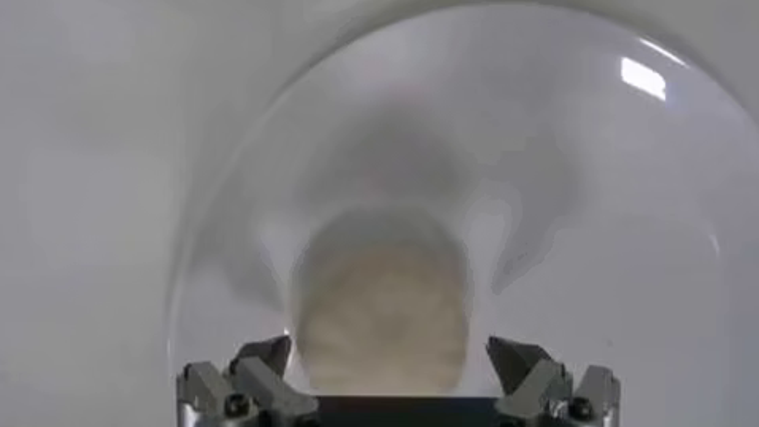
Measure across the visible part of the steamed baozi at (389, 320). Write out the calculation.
Physical span ≈ 8.2 cm
Edge pixels: (299, 320), (466, 320)
Span in pixels = 466 − 299 = 167 px
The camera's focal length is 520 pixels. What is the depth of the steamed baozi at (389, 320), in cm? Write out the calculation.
Distance from the camera = focal length × physical span / span in pixels = 520 × 8.2 / 167 = 25.5 cm
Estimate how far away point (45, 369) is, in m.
0.25
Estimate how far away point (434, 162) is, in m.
0.25
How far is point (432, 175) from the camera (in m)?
0.25
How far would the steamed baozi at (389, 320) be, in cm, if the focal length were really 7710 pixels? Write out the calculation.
Distance from the camera = focal length × physical span / span in pixels = 7710 × 8.2 / 167 = 378.6 cm
